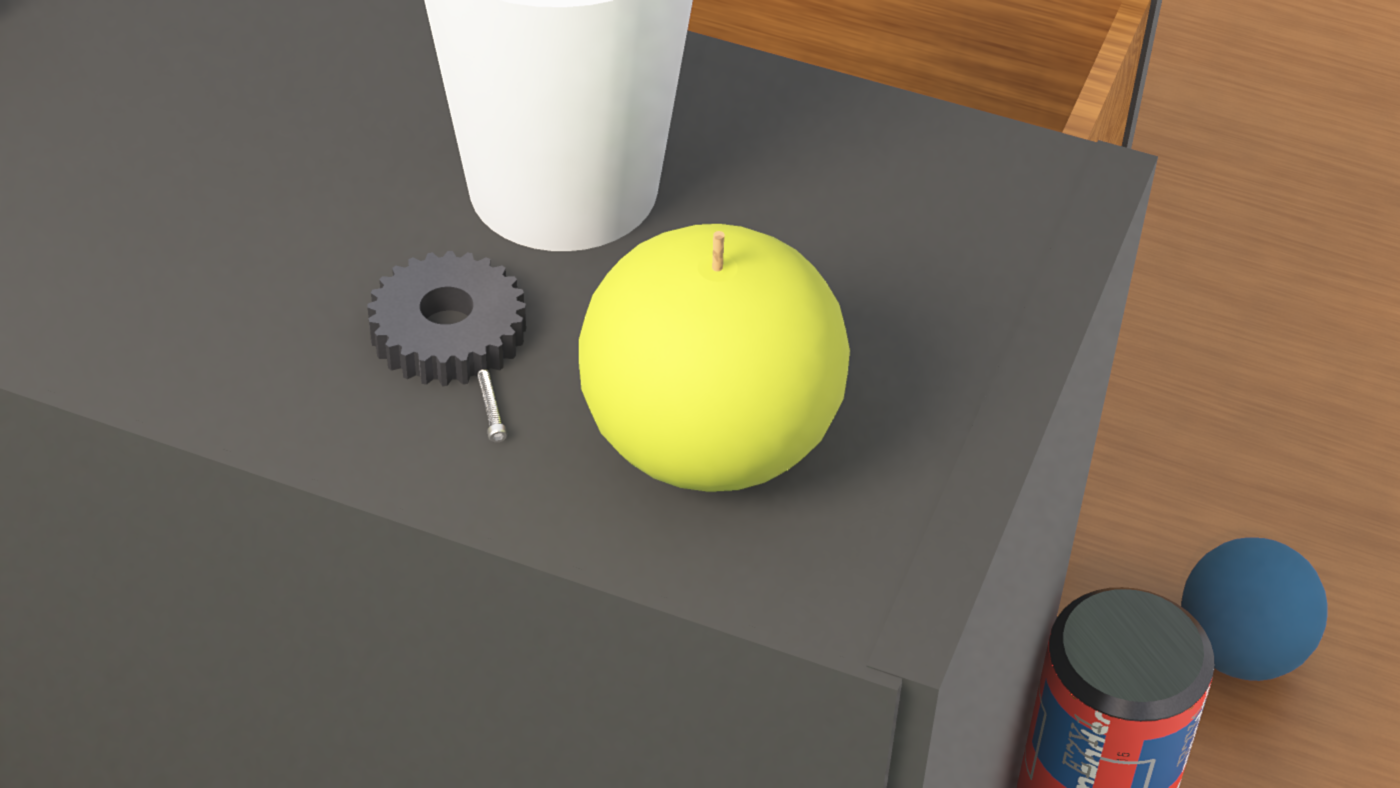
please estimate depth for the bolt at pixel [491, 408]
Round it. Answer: 0.58 meters
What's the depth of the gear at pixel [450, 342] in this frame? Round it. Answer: 0.59 meters
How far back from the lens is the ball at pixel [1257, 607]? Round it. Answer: 0.88 meters
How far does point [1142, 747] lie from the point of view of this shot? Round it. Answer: 0.76 meters
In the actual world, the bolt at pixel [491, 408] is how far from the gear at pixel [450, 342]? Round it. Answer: 0.02 meters
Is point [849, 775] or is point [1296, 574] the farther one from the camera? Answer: Point [1296, 574]
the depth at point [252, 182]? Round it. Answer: 0.64 meters
